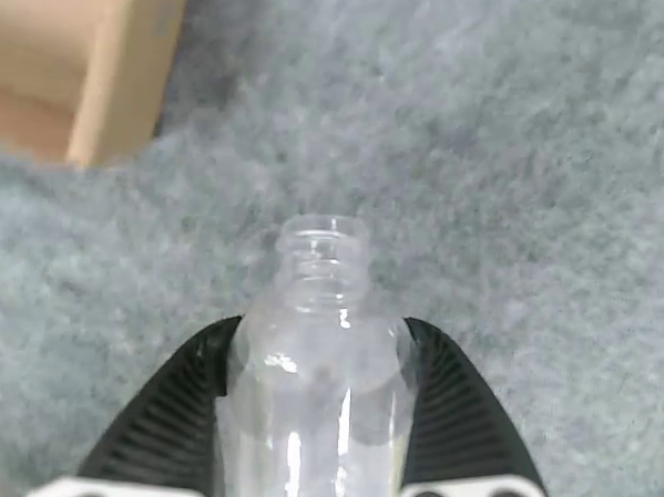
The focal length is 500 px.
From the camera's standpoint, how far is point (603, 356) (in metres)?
0.196

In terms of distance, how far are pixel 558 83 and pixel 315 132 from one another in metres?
0.080

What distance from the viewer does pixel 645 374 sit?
0.200 metres

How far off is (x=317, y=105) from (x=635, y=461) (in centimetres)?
20.2

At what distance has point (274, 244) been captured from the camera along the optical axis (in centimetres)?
17.0

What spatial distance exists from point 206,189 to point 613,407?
18.3 cm

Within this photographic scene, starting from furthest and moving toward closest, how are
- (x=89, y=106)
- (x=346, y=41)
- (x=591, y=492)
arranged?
1. (x=591, y=492)
2. (x=346, y=41)
3. (x=89, y=106)

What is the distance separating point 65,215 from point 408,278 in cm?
11.5

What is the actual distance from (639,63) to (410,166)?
0.081 meters

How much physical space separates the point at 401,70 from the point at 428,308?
0.083 metres

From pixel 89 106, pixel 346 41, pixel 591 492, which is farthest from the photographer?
pixel 591 492

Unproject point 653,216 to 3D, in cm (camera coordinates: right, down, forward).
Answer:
(11.6, -1.2, 17.8)

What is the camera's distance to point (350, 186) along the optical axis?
0.166 metres

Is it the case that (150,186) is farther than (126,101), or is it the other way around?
(150,186)

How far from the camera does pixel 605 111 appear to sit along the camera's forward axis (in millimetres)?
165

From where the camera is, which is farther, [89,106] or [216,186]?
[216,186]

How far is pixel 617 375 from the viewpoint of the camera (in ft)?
0.654

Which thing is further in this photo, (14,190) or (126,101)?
(14,190)

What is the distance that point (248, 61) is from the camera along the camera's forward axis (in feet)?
0.500

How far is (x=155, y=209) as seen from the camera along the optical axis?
164mm

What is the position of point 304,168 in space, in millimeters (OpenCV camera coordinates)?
(-9, -26, 163)

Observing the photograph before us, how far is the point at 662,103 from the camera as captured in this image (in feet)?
0.544

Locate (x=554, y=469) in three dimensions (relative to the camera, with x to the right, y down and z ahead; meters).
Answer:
(0.096, 0.095, 0.212)
